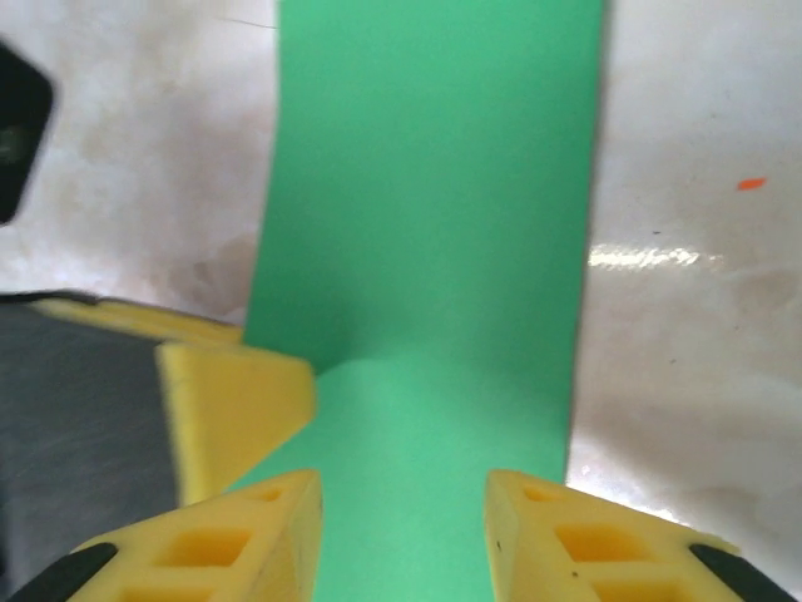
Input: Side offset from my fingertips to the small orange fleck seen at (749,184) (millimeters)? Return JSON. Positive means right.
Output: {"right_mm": 60}
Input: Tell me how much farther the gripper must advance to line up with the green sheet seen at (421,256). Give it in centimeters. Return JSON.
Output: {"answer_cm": 4.9}
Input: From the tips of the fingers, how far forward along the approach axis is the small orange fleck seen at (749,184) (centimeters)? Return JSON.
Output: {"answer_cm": 1.6}
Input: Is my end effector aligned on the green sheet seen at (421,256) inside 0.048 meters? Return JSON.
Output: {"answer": true}
